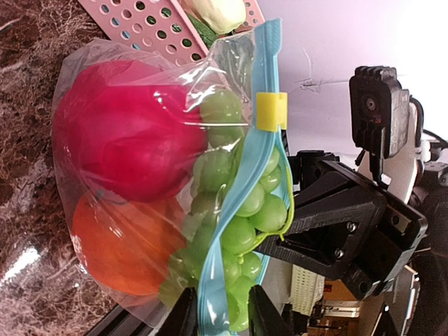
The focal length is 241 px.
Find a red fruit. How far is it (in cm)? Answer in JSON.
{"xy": [134, 140], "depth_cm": 8.9}
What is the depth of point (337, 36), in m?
0.53
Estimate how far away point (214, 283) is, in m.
0.08
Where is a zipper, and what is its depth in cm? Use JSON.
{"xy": [245, 182], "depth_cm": 8.6}
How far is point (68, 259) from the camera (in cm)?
14.4
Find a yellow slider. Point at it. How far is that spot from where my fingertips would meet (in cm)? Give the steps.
Where the fingertips would meet: at (224, 295), depth ≈ 9.2 cm
Yellow slider: at (272, 112), depth ≈ 8.5 cm
Ahead = object depth − fingertip depth = 8.5 − 9.2 = -0.7 cm
Right of the fingertips ≈ 1.7 cm
Down from the fingertips ≈ -7.4 cm
Straight-line distance = √(ahead² + right² + down²) = √((-0.7)² + 1.7² + (-7.4)²) = 7.6 cm
